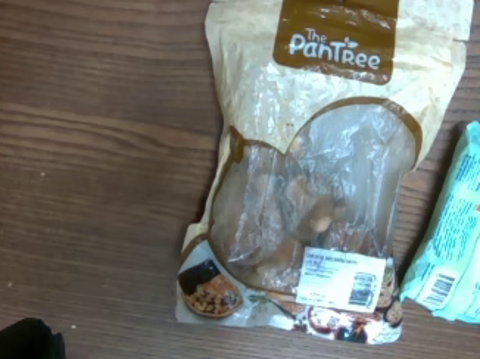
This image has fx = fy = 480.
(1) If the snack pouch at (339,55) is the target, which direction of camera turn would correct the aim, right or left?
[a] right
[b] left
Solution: a
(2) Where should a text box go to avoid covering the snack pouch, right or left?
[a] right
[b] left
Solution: b
